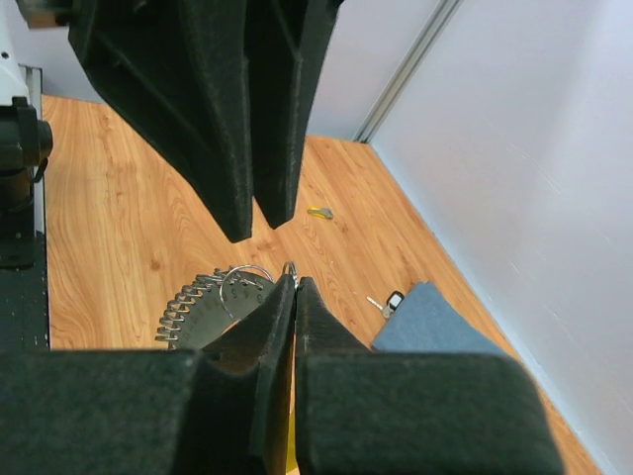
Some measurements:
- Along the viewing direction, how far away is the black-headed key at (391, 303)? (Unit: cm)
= 63.9
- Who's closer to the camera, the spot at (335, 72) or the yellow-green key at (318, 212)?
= yellow-green key at (318, 212)
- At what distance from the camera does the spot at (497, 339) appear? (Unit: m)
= 0.709
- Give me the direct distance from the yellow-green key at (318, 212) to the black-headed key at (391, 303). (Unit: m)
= 0.211
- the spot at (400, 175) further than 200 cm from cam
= no
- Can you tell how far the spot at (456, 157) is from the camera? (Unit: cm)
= 83.5
